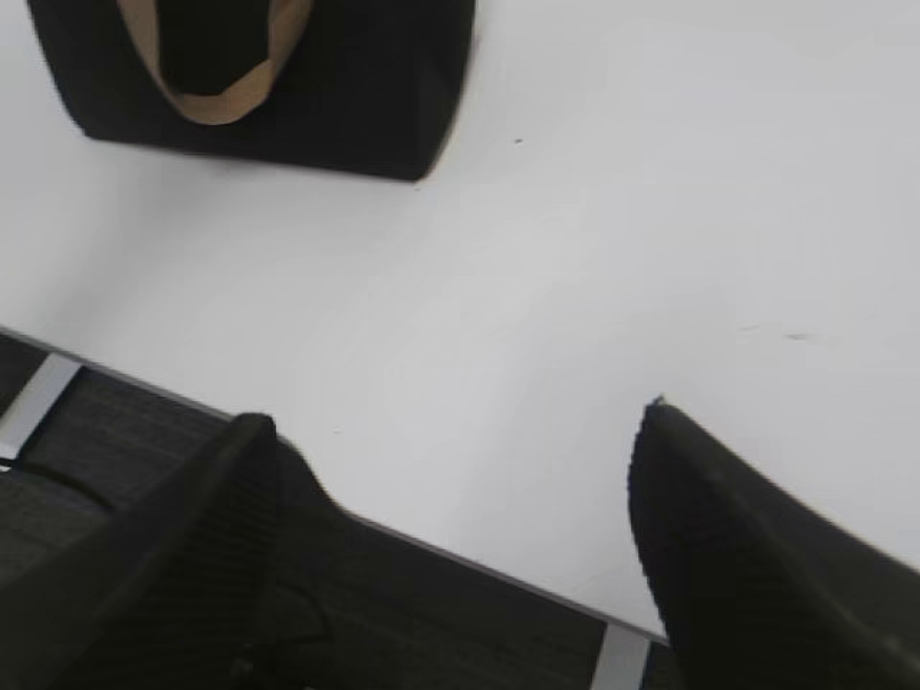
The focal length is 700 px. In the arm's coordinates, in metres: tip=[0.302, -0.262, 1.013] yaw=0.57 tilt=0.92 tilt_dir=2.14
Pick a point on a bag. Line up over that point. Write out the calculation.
Bag: at (216, 56)
Where the gripper would land: (454, 620)
Error right in the image ≈ -0.134 m
Error up in the image ≈ 0.299 m
Image right, in the arm's axes = (cos(yaw), sin(yaw)) = (cos(0.57), sin(0.57)) = (0.842, 0.540)
Image up, in the arm's axes = (-sin(yaw), cos(yaw)) = (-0.540, 0.842)
Move = error right × image right + error up × image up = -0.134 × (0.842, 0.540) + 0.299 × (-0.540, 0.842) = (-0.274, 0.179) m
Target = tip + move = (0.302, -0.262) + (-0.274, 0.179) = (0.028, -0.083) m
Length of the move = √((-0.274)² + 0.179²) = 0.327 m
Lined up to begin with (within 0.02 m)? 0.327 ≥ 0.02, so no
